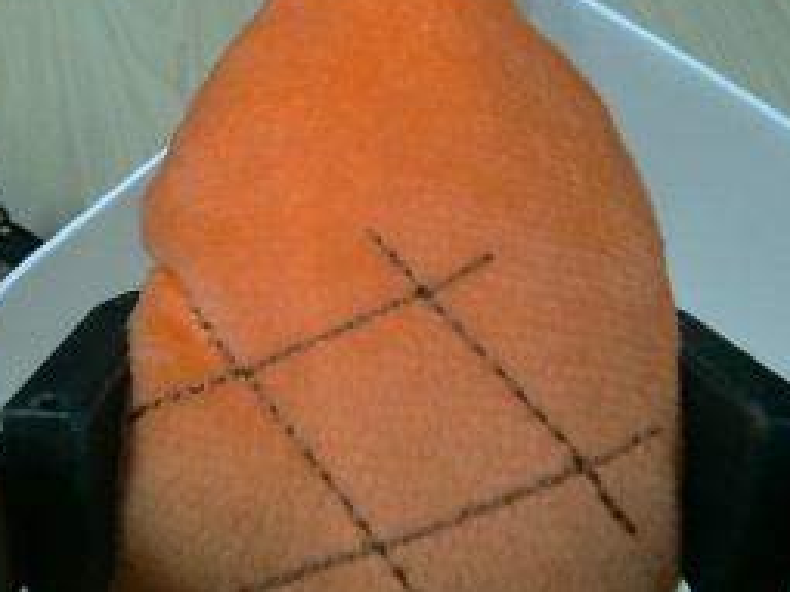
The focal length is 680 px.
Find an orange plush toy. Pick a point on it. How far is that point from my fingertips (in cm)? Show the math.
Where the fingertips would meet: at (368, 321), depth ≈ 11.2 cm
Orange plush toy: at (404, 314), depth ≈ 6.8 cm
Forward = object depth - fingertip depth = 6.8 - 11.2 = -4.4 cm
Right of the fingertips ≈ 0.0 cm
Down from the fingertips ≈ -0.3 cm
Total distance = √(forward² + right² + down²) = √((-4.4)² + 0.0² + (-0.3)²) = 4.4 cm
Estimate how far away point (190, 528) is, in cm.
6.9
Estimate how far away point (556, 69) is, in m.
0.079
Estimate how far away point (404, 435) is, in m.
0.065
